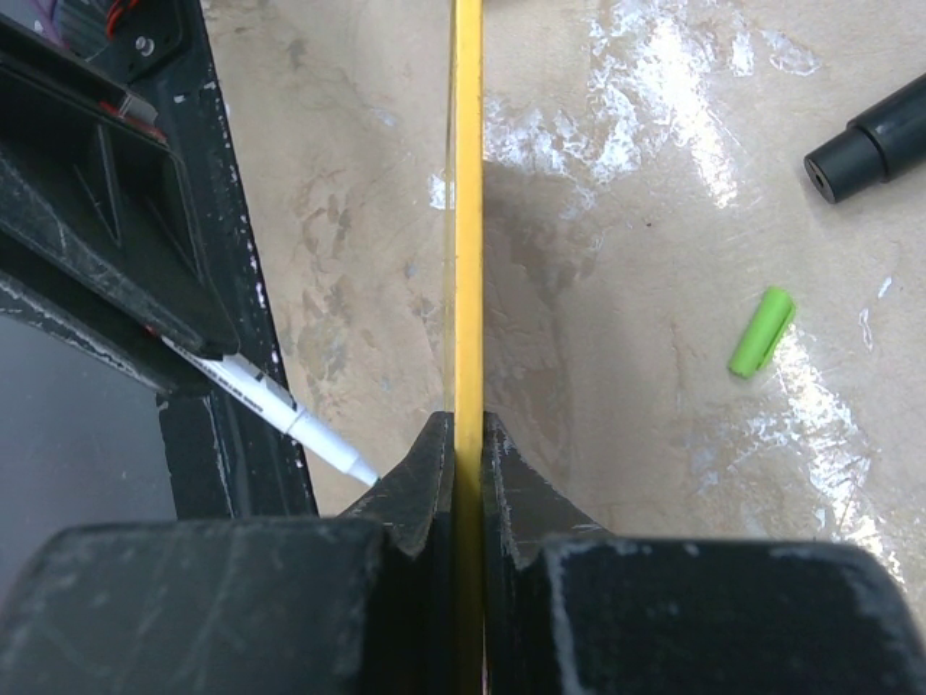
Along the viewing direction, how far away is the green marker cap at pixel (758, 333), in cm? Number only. 25.6
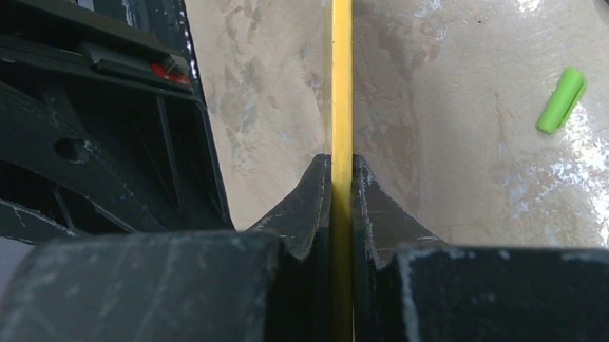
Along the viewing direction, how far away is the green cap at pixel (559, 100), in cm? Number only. 25.6
